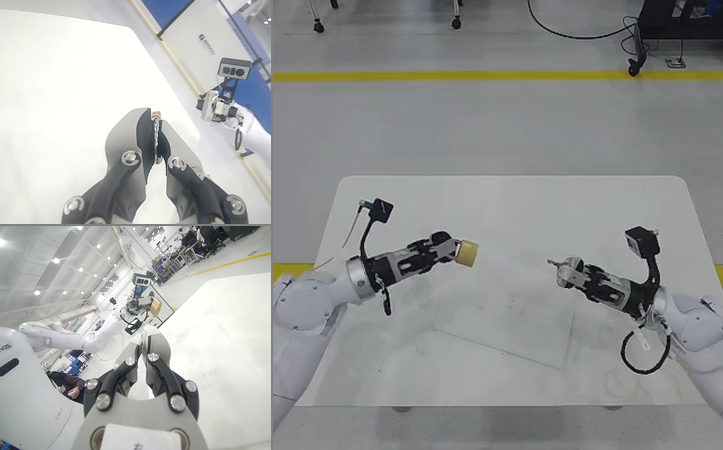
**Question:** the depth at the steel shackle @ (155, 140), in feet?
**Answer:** 0.4

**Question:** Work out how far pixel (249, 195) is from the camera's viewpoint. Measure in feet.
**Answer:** 7.9

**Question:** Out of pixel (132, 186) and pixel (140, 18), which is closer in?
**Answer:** pixel (132, 186)

